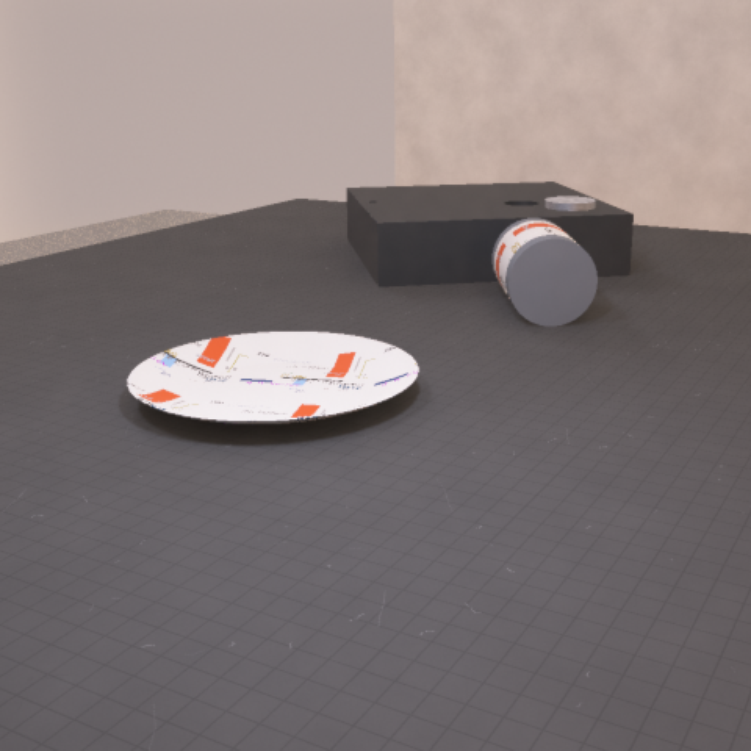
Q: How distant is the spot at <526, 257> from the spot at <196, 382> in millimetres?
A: 243
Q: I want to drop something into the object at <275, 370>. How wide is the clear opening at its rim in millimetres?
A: 156
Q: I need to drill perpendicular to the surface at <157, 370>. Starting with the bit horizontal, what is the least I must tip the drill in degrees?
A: 64
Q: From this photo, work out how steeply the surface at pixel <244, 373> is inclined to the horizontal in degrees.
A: 1
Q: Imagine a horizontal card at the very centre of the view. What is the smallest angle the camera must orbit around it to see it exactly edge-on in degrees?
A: 18
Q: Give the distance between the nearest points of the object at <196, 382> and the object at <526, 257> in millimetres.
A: 120
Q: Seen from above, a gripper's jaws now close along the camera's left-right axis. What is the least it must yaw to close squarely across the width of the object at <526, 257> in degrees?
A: 1
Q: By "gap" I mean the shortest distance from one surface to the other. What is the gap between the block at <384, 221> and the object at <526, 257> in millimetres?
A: 17
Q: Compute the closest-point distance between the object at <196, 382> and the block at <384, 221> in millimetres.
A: 188
